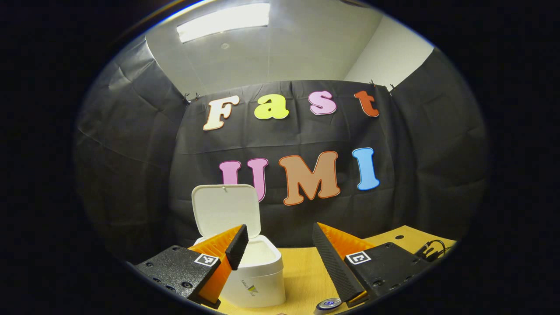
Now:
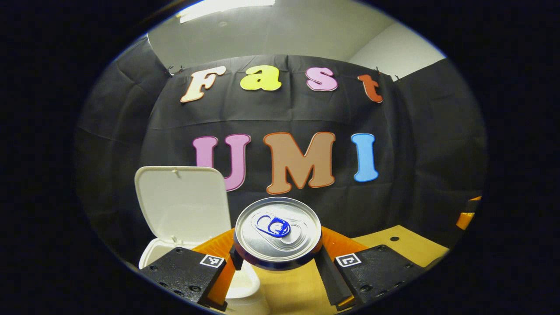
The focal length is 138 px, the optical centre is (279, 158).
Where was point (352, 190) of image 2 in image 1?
[357, 198]
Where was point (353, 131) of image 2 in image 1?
[353, 146]
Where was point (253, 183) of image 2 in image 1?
[273, 197]
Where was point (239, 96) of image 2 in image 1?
[255, 125]
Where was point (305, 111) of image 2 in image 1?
[310, 134]
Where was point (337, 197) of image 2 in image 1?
[344, 204]
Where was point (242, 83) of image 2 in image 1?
[255, 113]
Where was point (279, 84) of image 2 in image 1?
[287, 112]
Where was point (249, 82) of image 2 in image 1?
[262, 111]
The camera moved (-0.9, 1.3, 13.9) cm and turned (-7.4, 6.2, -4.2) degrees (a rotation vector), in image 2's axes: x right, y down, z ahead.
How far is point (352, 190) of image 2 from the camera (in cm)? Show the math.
Same point in image 1: (357, 198)
Lens distortion: too large to triangulate
Depth ≈ 59.2 cm
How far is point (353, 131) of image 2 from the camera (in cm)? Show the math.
Same point in image 1: (353, 146)
Lens distortion: too large to triangulate
Depth ≈ 59.3 cm
